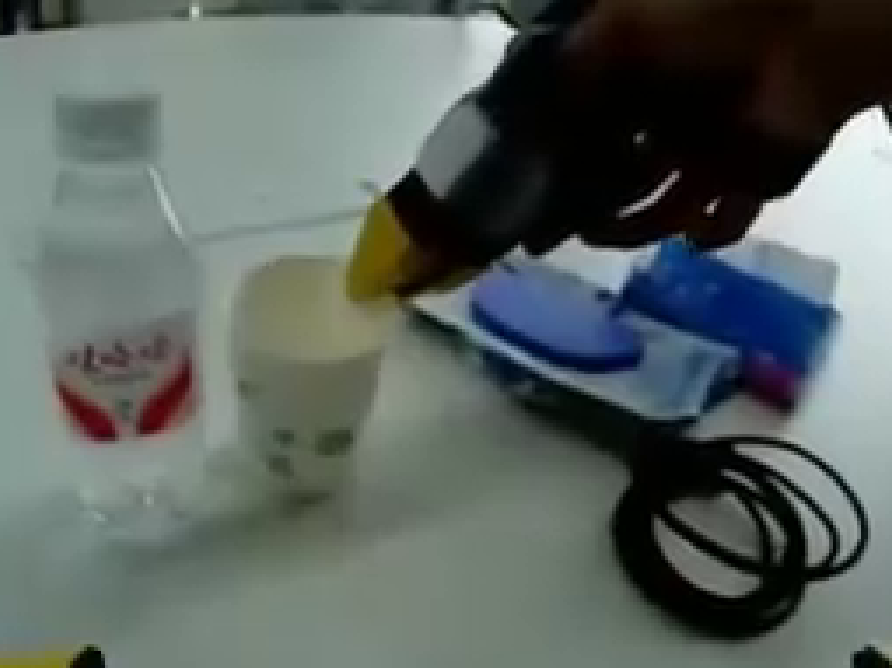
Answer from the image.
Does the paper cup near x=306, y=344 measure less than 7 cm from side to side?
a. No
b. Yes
b
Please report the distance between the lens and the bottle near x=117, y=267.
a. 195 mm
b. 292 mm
a
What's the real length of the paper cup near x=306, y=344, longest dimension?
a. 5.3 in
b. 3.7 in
b
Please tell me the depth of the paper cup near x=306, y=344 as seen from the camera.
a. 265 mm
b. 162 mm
a
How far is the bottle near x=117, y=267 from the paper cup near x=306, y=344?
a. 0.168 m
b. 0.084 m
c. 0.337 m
b
